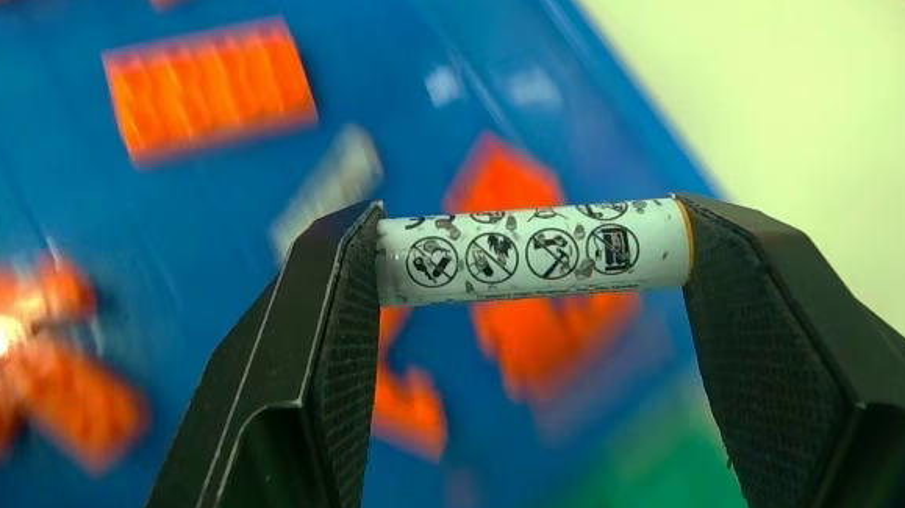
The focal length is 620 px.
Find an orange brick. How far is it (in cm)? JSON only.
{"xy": [200, 91], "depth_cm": 20.0}
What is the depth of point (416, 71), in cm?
22.4
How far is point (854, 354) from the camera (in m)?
0.060
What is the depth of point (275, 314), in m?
0.068
